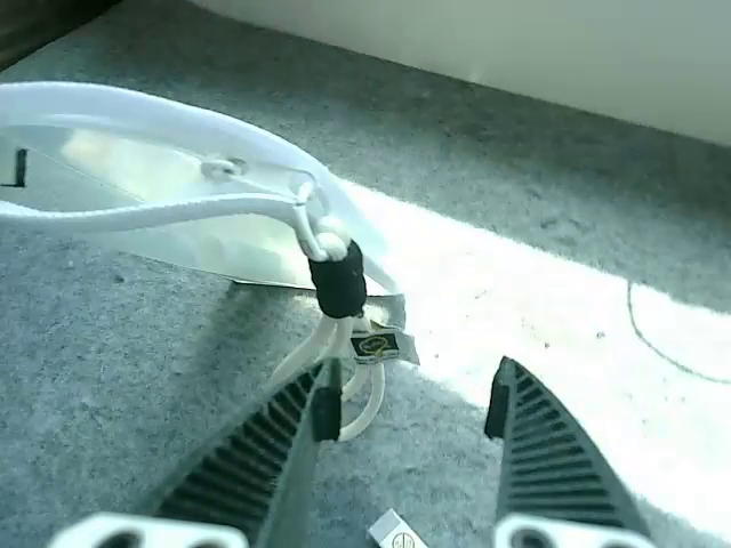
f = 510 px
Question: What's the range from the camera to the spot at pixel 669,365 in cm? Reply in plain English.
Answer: Roughly 28.7 cm.

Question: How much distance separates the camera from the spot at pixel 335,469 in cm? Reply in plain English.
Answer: 27.0 cm.

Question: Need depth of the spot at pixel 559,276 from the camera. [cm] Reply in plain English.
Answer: Roughly 33.1 cm from the viewpoint.

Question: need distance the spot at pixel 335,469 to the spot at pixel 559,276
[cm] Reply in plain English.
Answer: 18.2 cm

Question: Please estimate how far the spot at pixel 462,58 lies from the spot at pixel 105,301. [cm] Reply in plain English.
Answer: Roughly 35.4 cm.

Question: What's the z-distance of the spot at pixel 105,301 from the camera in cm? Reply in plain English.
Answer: 35.4 cm, roughly.

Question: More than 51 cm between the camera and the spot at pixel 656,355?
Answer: no

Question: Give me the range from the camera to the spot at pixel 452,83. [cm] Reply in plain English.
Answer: The camera is 47.1 cm from the spot at pixel 452,83.

